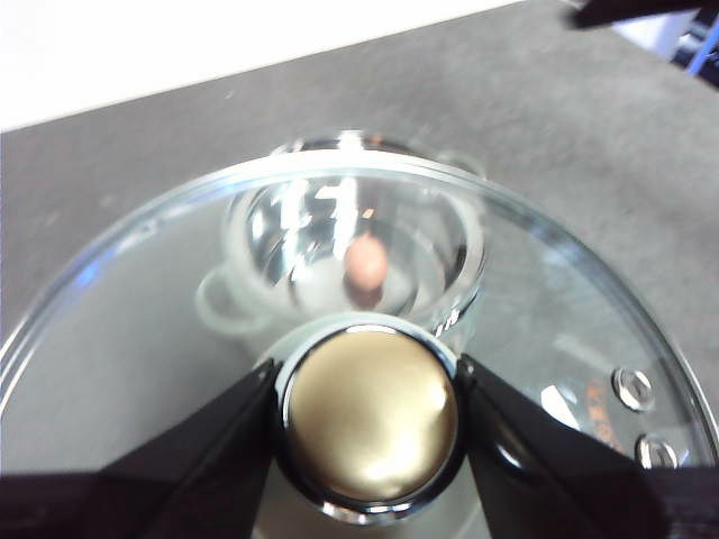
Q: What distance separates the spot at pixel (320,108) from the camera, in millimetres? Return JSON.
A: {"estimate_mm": 774}
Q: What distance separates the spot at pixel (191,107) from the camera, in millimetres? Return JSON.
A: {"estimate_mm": 753}
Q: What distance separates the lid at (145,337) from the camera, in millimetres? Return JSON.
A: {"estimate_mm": 510}
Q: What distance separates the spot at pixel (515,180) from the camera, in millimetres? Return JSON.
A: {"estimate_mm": 704}
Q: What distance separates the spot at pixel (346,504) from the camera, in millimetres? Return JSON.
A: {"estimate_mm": 97}
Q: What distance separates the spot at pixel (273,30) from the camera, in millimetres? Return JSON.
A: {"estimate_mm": 796}
